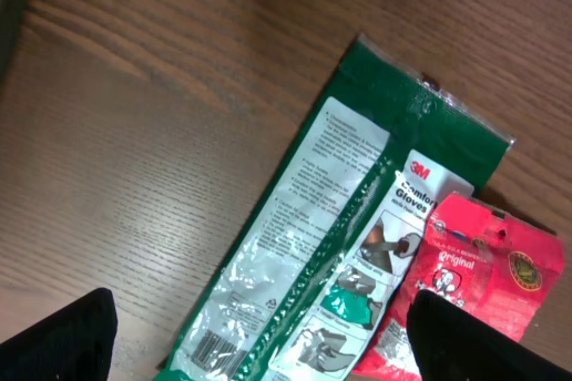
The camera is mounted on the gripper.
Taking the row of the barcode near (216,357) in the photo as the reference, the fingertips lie above it.
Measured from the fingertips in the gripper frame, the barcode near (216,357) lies 0.03m to the left, 0.17m down and 0.12m forward.
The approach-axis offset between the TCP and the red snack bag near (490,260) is 0.13m.
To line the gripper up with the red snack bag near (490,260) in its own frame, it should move 0.16m to the right and 0.09m down.
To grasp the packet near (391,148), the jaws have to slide right.
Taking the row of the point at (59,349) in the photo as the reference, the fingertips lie above it.
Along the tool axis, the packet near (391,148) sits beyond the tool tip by 0.16m.
